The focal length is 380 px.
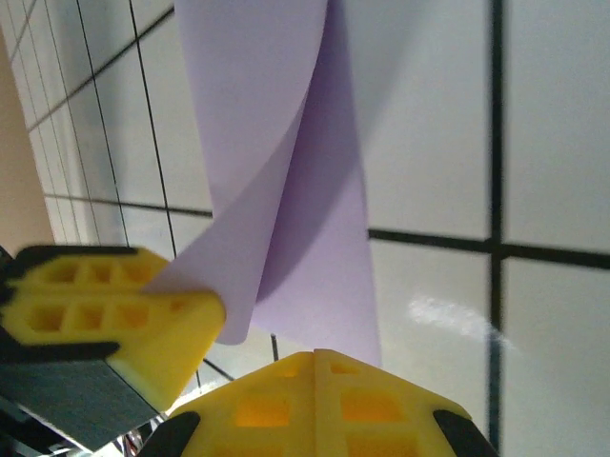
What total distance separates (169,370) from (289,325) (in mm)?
58

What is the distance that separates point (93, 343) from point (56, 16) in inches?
13.76

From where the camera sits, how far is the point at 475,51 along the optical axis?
8.5 centimetres

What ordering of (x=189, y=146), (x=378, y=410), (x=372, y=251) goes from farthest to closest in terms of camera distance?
(x=189, y=146) → (x=372, y=251) → (x=378, y=410)

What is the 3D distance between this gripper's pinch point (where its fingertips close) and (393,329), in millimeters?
39

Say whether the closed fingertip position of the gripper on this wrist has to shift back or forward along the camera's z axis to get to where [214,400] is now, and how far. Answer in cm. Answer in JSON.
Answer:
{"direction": "back", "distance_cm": 2.5}

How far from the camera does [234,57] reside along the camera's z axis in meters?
0.151

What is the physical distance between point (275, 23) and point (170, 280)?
0.095m

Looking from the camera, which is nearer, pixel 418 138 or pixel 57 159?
pixel 418 138

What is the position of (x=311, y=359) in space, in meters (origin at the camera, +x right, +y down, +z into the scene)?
(0.001, 0.028, 0.084)

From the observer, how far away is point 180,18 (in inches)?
6.90

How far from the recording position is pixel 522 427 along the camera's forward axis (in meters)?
0.096

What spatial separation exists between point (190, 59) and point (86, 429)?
0.517 ft

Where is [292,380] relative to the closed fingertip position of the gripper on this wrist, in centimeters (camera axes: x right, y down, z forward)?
(-0.5, -0.5, -1.8)

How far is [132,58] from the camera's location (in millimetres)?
228

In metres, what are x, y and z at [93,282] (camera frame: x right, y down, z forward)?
(-0.073, 0.017, 0.130)

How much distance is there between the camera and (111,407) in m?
0.118

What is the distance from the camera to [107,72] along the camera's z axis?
0.266 meters

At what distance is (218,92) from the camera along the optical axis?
166 millimetres

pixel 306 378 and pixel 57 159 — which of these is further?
pixel 57 159

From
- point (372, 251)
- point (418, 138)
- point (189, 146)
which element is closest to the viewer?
point (418, 138)

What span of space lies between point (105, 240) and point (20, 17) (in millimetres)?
300

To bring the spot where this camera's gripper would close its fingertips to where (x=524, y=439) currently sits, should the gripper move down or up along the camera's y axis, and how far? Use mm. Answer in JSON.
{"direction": "down", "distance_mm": 19}

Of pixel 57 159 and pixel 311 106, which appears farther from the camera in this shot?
pixel 57 159

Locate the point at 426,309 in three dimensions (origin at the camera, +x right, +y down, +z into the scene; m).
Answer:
(0.036, 0.023, 0.110)

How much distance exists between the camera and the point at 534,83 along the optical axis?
78mm

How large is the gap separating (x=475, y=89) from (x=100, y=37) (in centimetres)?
27.1
